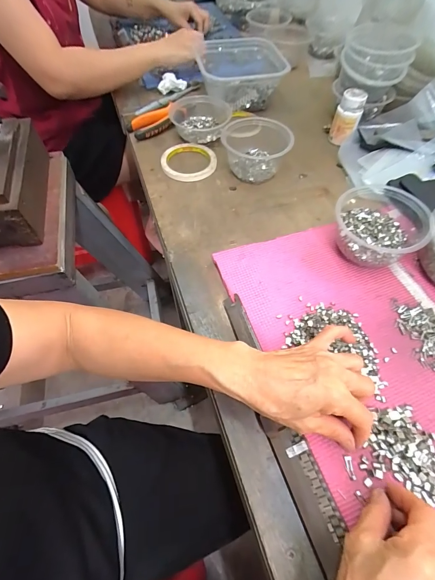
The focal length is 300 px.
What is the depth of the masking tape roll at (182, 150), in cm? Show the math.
Edge pixels: (160, 162), (217, 162)
Real size ≈ 10.2 cm
Apparent size = 217 - 160 = 57 px
Depth = focal length · real size / apparent size = 300 · 10.2 / 57 = 53.7 cm
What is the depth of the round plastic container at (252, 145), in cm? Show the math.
Edge pixels: (221, 141), (294, 141)
Real size ≈ 12.8 cm
Apparent size = 294 - 221 = 73 px
Depth = focal length · real size / apparent size = 300 · 12.8 / 73 = 52.6 cm
